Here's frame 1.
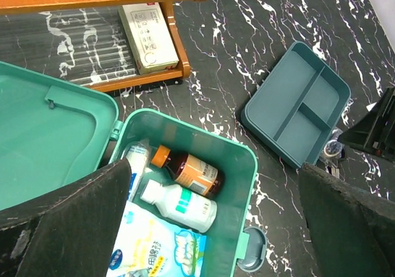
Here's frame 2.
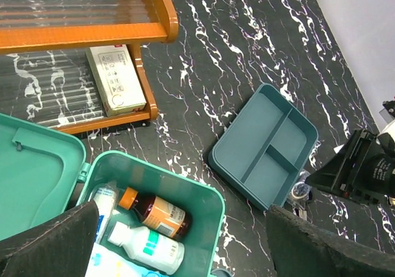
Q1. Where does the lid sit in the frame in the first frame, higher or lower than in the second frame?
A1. higher

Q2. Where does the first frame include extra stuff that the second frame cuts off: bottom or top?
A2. bottom

